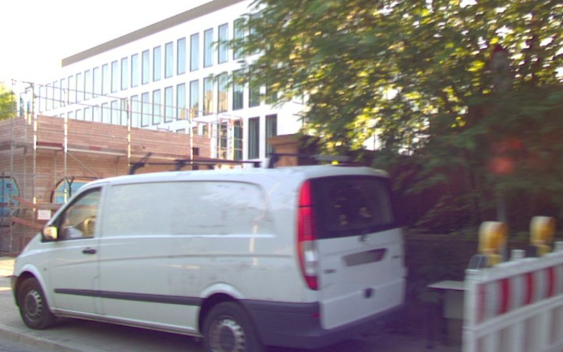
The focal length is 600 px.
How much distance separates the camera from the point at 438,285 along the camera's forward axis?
6242mm

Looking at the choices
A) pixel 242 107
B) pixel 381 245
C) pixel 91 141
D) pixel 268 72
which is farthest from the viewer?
pixel 242 107

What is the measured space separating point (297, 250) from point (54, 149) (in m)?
17.4

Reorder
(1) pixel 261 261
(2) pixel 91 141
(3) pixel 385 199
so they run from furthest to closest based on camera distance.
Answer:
(2) pixel 91 141, (3) pixel 385 199, (1) pixel 261 261

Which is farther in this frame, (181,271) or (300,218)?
(181,271)

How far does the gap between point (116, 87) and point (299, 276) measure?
58.2m

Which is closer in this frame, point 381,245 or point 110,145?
point 381,245

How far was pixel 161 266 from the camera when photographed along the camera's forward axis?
585cm

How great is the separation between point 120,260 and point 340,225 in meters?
2.43

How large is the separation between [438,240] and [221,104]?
140 feet

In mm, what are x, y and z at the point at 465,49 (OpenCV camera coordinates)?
(1591, -1064, 5339)

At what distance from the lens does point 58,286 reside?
699 centimetres

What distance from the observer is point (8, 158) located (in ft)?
70.4

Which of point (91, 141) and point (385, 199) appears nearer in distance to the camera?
point (385, 199)

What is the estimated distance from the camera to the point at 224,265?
5.34m

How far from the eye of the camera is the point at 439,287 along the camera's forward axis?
665 cm

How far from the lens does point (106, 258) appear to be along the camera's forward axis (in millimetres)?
6395

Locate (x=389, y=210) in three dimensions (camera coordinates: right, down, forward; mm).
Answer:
(1084, 336, 6124)

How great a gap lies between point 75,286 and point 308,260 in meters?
3.23

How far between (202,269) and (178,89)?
47916 millimetres

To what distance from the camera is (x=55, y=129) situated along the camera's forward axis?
21074mm

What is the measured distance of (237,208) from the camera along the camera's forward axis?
17.5 feet

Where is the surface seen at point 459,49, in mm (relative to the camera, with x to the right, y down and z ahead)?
(1553, -1068, 5408)
